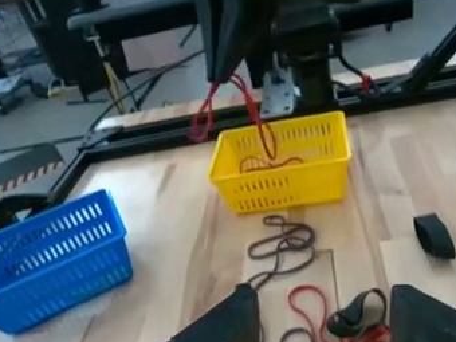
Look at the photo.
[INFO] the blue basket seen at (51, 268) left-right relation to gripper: left
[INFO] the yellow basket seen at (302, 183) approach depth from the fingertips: 35.1cm
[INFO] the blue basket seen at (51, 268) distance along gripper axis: 24.8cm
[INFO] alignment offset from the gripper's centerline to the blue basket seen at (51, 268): 21.8cm to the left, 11.0cm down
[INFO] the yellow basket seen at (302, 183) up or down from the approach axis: down
